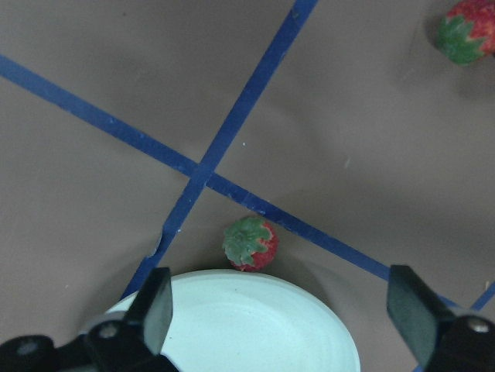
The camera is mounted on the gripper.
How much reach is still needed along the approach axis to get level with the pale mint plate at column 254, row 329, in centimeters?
approx. 7.4 cm
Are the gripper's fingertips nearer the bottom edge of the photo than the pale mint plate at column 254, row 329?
no
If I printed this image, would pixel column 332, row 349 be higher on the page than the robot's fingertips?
no
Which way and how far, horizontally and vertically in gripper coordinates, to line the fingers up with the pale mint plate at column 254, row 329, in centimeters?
left 1.2 cm, then down 7.7 cm
